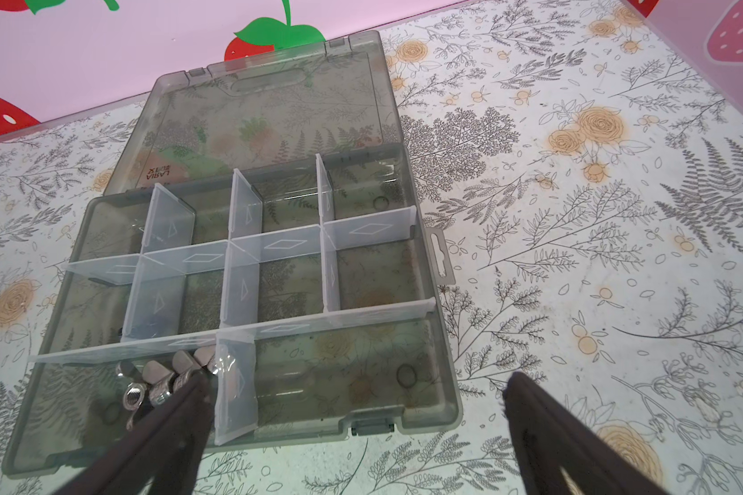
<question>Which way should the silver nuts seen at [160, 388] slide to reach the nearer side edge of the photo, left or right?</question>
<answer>left</answer>
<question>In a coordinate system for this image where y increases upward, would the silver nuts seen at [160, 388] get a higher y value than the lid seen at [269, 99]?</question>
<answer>no</answer>
